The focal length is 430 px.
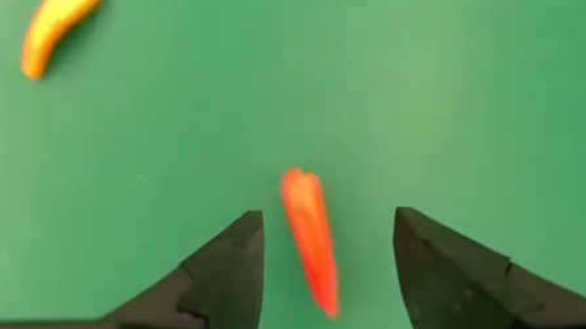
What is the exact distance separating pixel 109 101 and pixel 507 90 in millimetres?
196

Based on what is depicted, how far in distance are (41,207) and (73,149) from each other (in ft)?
0.10

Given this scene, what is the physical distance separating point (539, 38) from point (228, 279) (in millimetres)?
212

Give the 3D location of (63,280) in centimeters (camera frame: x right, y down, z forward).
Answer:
(-10.8, 5.5, 19.8)

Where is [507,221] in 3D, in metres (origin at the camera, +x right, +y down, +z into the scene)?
(0.099, 0.026, 0.200)

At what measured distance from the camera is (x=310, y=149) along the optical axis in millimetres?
206

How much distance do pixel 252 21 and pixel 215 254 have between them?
6.52 inches

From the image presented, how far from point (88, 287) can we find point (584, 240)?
0.23m

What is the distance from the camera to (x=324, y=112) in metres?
0.21

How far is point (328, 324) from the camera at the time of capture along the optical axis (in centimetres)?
19.4

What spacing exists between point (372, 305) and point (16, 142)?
0.624 ft

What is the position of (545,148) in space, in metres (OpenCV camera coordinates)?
(0.120, -0.008, 0.204)

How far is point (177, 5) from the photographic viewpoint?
219mm

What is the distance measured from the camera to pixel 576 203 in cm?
20.1

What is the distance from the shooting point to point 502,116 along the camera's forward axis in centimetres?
20.7

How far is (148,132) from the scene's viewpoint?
0.21 metres

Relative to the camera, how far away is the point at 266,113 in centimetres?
20.9

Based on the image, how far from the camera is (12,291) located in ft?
0.65
